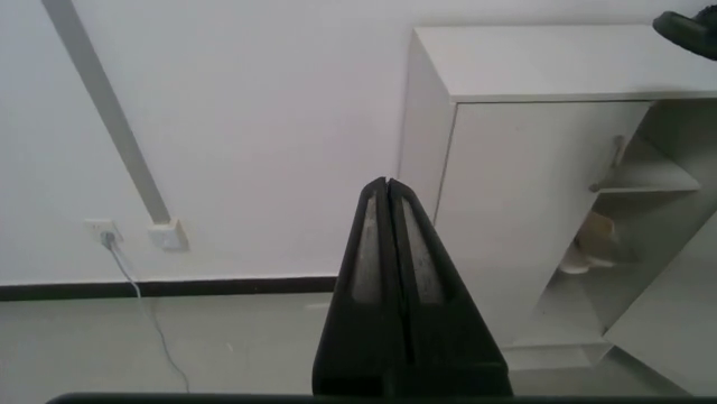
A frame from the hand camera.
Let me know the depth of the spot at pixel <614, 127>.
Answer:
53.2 centimeters
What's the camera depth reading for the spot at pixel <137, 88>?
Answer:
78.3 centimeters
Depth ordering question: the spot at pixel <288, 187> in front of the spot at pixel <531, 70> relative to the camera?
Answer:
nope
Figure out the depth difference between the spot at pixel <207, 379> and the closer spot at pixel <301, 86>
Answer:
28.6 centimeters
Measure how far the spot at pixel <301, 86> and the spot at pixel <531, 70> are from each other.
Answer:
45.9 centimeters
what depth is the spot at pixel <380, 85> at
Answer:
79.8 centimeters
